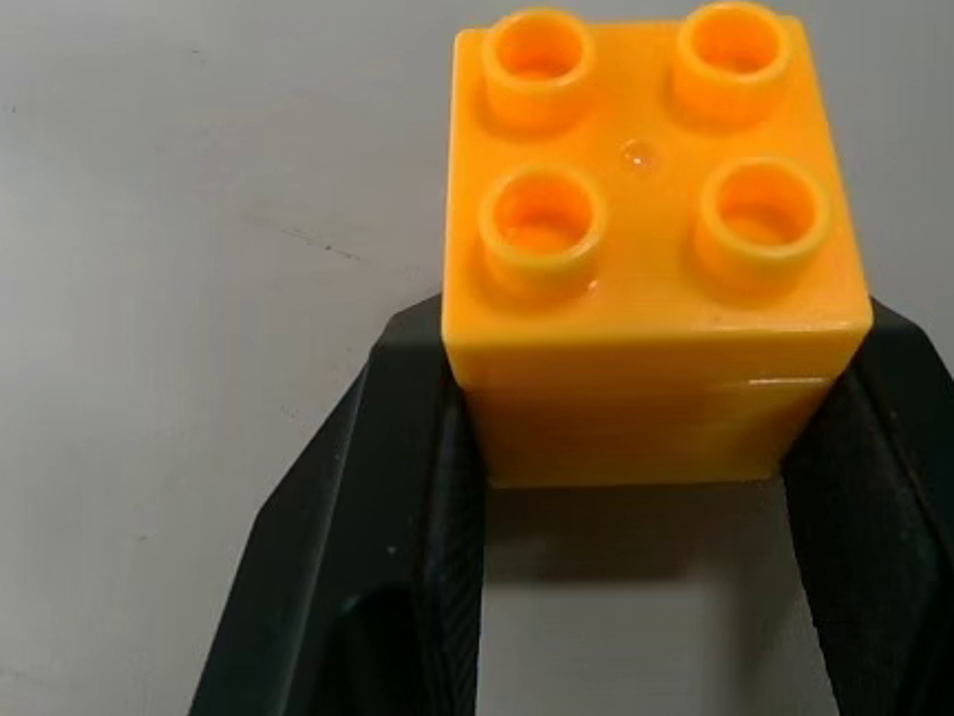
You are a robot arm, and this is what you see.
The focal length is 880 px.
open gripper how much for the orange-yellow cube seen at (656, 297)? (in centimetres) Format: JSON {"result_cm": 3.3}
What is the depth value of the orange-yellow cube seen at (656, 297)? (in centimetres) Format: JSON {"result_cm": 6.8}
